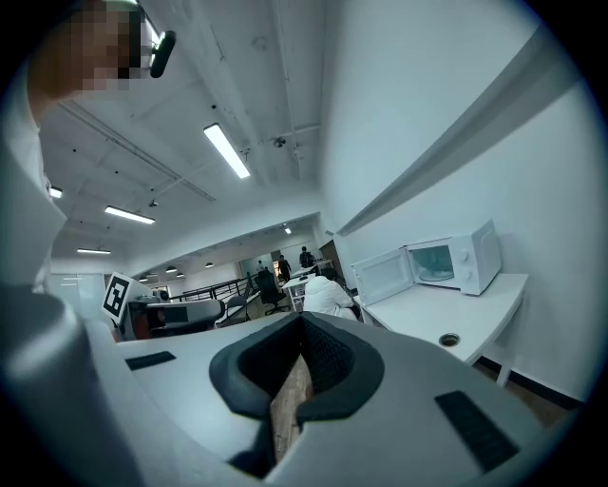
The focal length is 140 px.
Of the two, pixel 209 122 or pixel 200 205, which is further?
pixel 200 205

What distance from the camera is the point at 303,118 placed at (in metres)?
1.851

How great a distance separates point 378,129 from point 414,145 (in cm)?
39.4

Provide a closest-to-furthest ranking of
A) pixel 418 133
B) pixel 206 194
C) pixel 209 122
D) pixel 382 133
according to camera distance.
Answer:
pixel 418 133, pixel 382 133, pixel 209 122, pixel 206 194

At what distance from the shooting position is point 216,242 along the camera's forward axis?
3.549 meters

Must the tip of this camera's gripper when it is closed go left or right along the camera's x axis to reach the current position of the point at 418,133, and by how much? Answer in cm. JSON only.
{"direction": "right", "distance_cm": 69.2}

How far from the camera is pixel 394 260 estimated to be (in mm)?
773

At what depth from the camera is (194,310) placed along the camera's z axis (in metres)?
0.151

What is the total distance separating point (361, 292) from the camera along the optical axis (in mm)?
758

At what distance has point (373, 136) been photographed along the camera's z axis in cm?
101.3

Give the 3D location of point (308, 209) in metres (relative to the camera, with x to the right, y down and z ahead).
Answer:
(0.099, -0.805, 3.629)

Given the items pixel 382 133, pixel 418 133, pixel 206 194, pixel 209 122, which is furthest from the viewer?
pixel 206 194

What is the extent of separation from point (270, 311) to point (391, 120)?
3.823m

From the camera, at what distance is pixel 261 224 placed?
359.4 centimetres

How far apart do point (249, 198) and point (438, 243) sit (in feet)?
13.055

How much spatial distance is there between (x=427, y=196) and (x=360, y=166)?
810 mm

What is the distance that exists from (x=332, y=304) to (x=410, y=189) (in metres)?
1.347

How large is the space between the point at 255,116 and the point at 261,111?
5.12 inches

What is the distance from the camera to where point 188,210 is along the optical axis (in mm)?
3639

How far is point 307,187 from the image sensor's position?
3.697 meters

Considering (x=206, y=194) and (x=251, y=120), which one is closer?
(x=251, y=120)

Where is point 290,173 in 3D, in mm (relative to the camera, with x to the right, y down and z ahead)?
(-375, -1784, 3581)

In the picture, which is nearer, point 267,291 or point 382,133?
point 382,133

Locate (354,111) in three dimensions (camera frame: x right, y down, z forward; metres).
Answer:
(0.489, -1.256, 1.073)

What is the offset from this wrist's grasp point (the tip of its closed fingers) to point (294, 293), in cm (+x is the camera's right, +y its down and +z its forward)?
(-16.4, 89.6, 240.4)

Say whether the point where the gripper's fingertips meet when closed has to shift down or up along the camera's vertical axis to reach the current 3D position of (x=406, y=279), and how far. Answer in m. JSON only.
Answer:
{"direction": "down", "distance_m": 0.180}

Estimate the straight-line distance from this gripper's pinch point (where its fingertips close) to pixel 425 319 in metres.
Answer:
0.625
